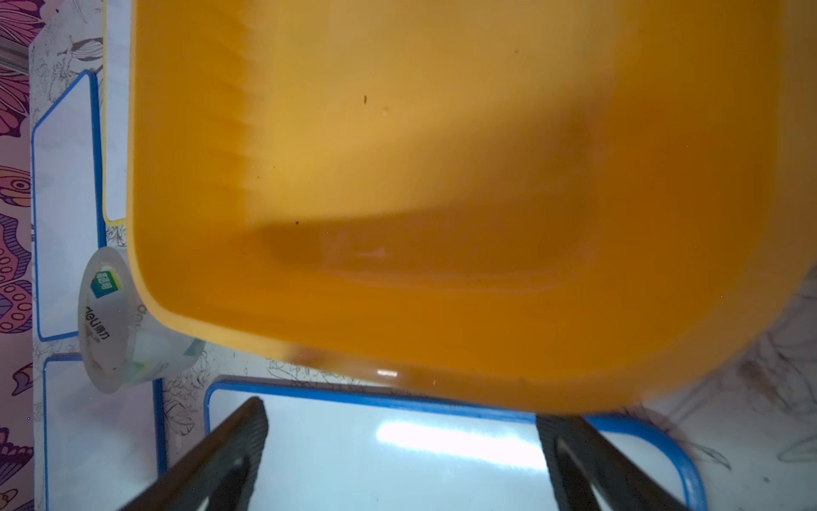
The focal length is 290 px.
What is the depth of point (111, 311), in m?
0.25
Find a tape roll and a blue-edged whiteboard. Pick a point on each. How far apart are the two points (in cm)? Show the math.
Tape roll: at (132, 350), depth ≈ 20.3 cm
Blue-edged whiteboard: at (66, 144), depth ≈ 38.6 cm
Gap in the image plane ≈ 32.8 cm
Depth gap = 38.6 - 20.3 = 18.3 cm
Distance = √(gap in the image plane² + depth gap²) = √(32.8² + 18.3²) = 37.6 cm
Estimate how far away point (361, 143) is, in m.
0.17
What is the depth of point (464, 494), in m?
0.14
